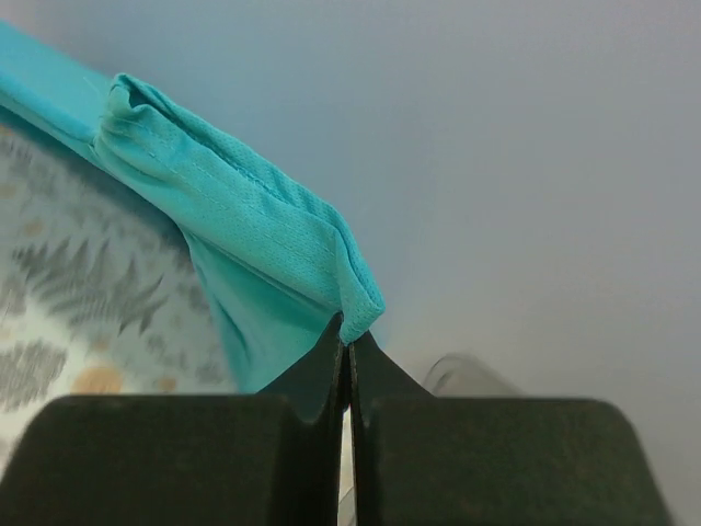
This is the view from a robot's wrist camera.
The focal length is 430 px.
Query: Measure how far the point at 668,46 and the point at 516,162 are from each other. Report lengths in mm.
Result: 101 millimeters
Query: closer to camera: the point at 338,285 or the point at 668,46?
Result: The point at 338,285
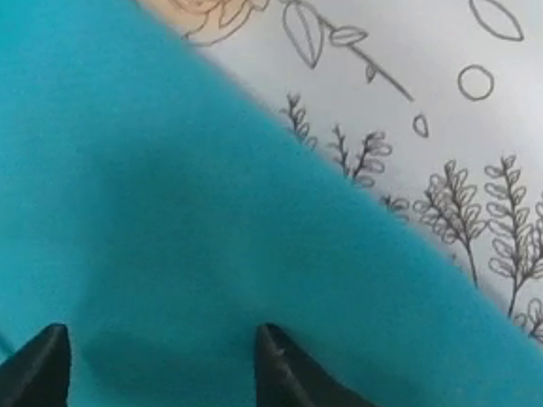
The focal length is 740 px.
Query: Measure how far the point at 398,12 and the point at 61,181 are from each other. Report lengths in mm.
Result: 71 millimeters
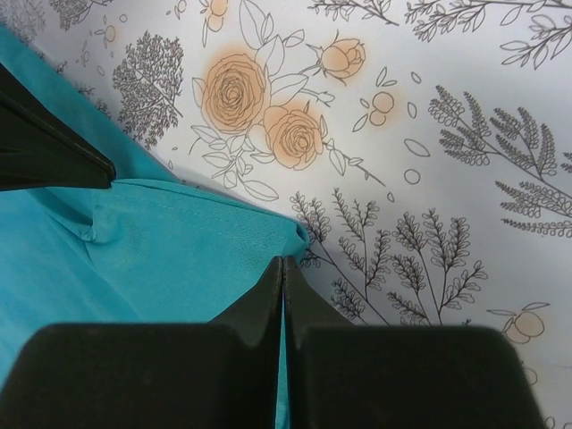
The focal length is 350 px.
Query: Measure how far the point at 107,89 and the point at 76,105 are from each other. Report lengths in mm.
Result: 27 millimeters
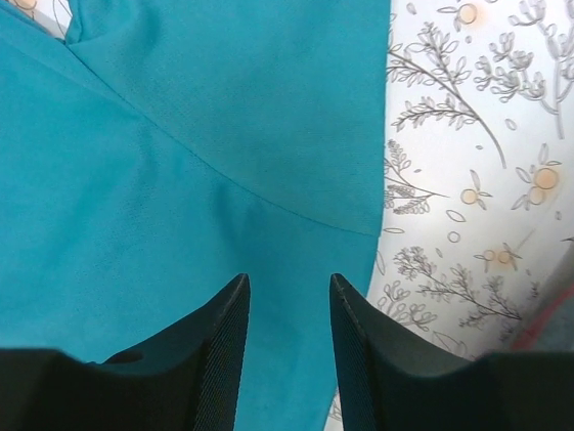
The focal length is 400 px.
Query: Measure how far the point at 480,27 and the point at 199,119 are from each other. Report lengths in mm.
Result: 145 millimeters
